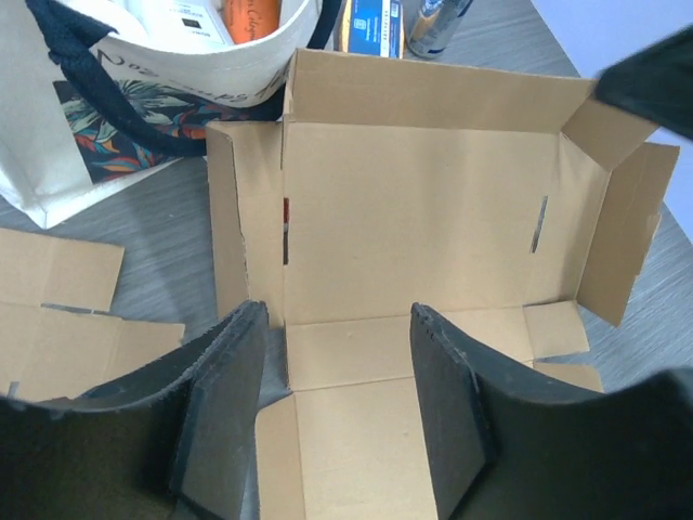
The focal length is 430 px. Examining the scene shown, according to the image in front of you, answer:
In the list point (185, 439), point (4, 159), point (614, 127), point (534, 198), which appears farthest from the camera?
point (534, 198)

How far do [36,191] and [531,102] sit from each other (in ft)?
1.323

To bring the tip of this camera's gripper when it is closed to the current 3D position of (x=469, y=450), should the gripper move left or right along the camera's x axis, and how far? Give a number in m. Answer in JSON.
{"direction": "right", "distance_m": 0.026}

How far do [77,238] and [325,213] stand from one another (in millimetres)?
220

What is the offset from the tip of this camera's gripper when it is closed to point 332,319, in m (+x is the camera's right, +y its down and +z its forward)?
(-0.010, 0.035, 0.250)

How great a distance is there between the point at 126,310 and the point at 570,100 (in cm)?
41.6

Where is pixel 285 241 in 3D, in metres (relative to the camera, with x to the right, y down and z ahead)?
(-0.053, -0.018, 0.360)

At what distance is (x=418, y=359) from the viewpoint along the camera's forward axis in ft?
0.420

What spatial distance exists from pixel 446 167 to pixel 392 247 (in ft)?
0.280

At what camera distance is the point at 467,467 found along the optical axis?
79 mm

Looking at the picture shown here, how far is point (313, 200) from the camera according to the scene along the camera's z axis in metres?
0.353

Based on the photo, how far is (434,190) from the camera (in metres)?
0.379

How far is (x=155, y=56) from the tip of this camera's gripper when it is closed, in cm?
15.1

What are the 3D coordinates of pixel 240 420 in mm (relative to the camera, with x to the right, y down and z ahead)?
(-27, 40, 107)

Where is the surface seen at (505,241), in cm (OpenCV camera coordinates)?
(15.6, -2.1, 41.9)

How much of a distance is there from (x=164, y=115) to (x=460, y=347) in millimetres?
308

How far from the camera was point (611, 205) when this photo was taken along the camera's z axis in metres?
0.412

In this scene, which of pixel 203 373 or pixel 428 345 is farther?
pixel 428 345

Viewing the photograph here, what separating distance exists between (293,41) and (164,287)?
0.779 ft

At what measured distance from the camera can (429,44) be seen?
509mm

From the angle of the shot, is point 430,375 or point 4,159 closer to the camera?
point 430,375

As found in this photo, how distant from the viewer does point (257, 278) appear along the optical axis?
13.32 inches

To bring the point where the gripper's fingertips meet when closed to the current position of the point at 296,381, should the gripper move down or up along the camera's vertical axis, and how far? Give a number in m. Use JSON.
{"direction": "down", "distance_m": 0.087}

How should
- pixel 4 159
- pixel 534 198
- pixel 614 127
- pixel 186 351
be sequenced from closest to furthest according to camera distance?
pixel 186 351 → pixel 4 159 → pixel 614 127 → pixel 534 198

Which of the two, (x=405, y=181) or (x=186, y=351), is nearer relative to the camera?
(x=186, y=351)

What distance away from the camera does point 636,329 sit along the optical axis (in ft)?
1.596

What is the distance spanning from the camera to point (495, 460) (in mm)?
66
